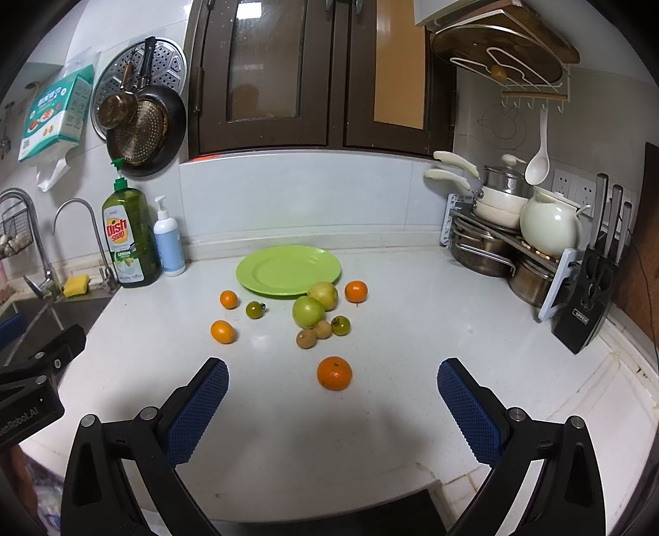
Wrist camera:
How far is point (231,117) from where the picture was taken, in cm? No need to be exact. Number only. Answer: 51
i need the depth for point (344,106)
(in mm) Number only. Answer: 543
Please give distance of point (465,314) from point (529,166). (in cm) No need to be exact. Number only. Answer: 43
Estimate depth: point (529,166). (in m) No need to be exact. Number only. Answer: 0.44
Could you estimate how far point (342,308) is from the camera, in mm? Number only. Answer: 440
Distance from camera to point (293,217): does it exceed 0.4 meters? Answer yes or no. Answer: yes
